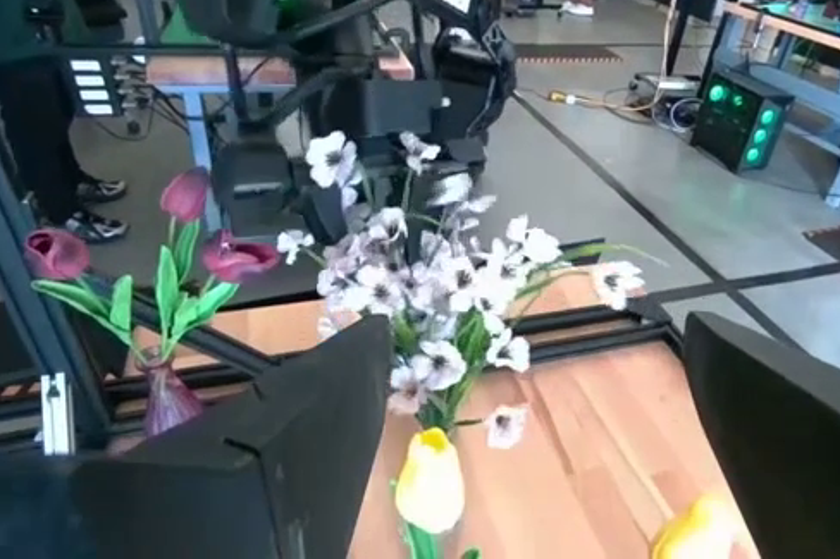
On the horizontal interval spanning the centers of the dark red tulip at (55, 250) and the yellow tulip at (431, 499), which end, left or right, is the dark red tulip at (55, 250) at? Left.
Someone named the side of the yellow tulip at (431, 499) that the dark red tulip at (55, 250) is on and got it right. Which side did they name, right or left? Left.
